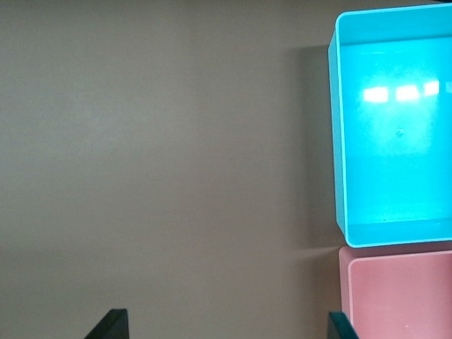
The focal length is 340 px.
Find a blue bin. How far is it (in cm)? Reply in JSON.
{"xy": [425, 75], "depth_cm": 55.3}
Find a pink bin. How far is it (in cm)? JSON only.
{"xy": [437, 310], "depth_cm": 59.5}
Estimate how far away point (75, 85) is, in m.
0.562
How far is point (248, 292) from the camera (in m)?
0.598
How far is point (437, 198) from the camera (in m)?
0.575
